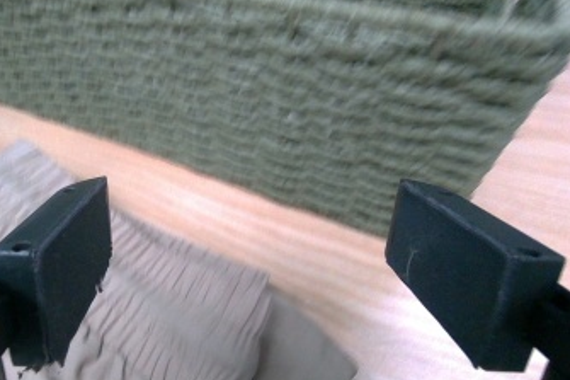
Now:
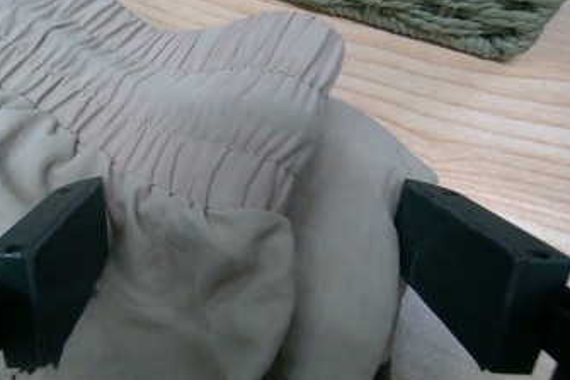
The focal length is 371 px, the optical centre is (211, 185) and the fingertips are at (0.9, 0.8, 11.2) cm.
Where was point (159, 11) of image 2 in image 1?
[168, 204]
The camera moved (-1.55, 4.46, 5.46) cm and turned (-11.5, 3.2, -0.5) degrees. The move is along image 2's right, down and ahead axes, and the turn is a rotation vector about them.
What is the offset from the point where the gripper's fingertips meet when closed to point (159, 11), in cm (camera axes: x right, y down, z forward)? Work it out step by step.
Same point in image 1: (168, 204)
Lens distortion: small
Without the rotation = (168, 204) rotated by (11.5, -3.2, 0.5) degrees = (146, 128)
Disparity in y = 128 - 11 = 117 px
Pixels from centre = 128 - 185 = -57 px
Depth = (focal length · move down - pixels from centre · move ahead) / disparity = (371 · 4.46 - (-57) · 5.46) / 117 = (1654.66 - (-311.22)) / 117 = 1965.88 / 117 = 16.8 cm
Right of the camera = (x - centre x) · depth / focal length = (159 - 211) · 16.8 / 371 = -2.4 cm
Down from the camera = (y - centre y) · depth / focal length = (11 - 185) · 16.8 / 371 = -7.9 cm
From the fingertips = (right, down, depth) - fingertips = (-2.4, -7.9, 16.8) - (0.9, 0.8, 11.2) = (-3.3, -8.7, 5.6) cm
Between the fingers? no
